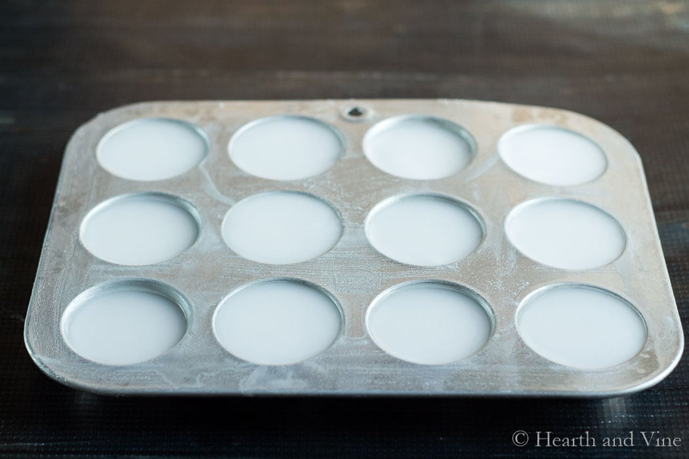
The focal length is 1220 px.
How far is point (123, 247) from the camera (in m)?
0.643
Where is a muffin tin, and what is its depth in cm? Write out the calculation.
Position in the image: (353, 254)
Edge pixels: (44, 249), (661, 259)
Apparent size = √((661 − 44)² + (259 − 249)²) = 617 px
Actual size ≈ 31.9 cm
Depth = focal length × actual size / apparent size = 1220 × 31.9 / 617 = 63.1 cm
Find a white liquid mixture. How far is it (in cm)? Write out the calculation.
Position in the image: (276, 322)
Edge pixels: (212, 324), (341, 320)
Apparent size = √((341 − 212)² + (324 − 320)²) = 129 px
Actual size ≈ 6.3 cm
Depth = focal length × actual size / apparent size = 1220 × 6.3 / 129 = 59.6 cm
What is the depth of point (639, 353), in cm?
57.8
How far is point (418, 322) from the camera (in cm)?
59.8
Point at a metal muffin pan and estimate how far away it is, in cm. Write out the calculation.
Position in the image: (353, 259)
Edge pixels: (44, 259), (661, 263)
Apparent size = √((661 − 44)² + (263 − 259)²) = 617 px
Actual size ≈ 31.2 cm
Depth = focal length × actual size / apparent size = 1220 × 31.2 / 617 = 61.7 cm
